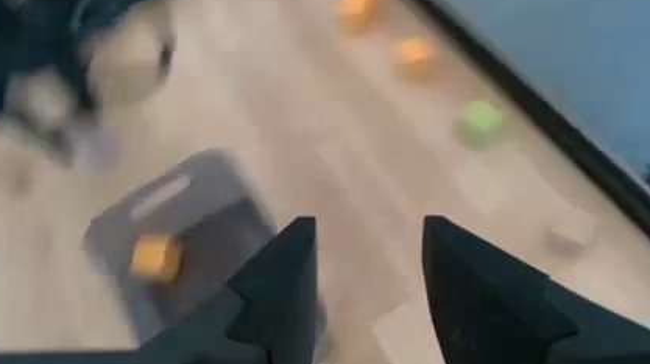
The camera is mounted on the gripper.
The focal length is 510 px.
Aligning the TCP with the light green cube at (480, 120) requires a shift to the right.
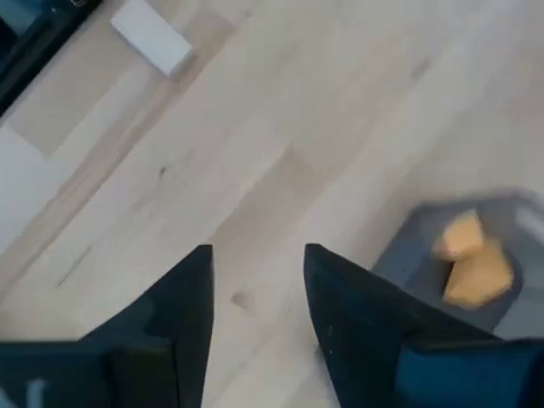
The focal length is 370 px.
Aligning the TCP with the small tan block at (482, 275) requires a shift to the right.
